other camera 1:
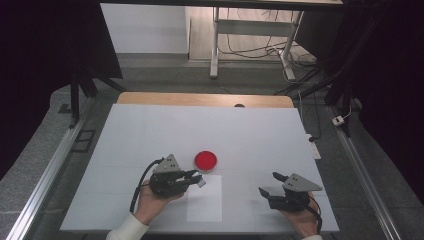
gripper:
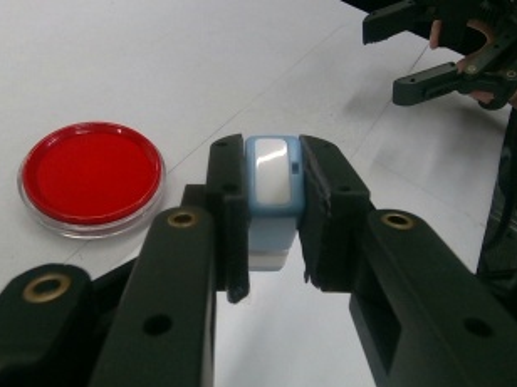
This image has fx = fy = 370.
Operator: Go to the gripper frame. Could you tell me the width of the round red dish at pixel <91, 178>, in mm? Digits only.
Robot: 74
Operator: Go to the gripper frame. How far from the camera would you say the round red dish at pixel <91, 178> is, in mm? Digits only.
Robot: 208
